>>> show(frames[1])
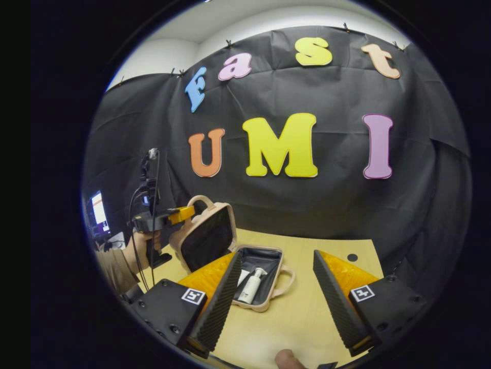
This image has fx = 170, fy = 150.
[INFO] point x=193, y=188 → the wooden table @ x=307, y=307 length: 101.5 cm
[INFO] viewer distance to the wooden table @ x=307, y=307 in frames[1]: 39.6 cm
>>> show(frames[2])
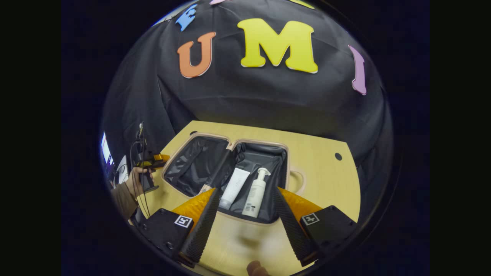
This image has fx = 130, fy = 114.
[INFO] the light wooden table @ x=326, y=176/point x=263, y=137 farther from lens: point x=263, y=137
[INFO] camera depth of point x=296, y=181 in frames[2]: 44.6 cm
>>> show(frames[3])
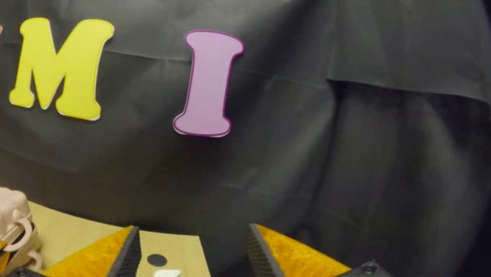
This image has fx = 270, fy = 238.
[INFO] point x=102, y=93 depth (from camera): 64.7 cm
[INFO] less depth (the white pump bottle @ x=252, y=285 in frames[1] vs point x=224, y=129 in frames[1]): the white pump bottle @ x=252, y=285 in frames[1]
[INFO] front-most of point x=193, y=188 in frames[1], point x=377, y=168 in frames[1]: point x=377, y=168 in frames[1]
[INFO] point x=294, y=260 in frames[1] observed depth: 66.8 cm
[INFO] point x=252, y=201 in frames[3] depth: 84.7 cm
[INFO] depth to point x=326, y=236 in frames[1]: 75.2 cm
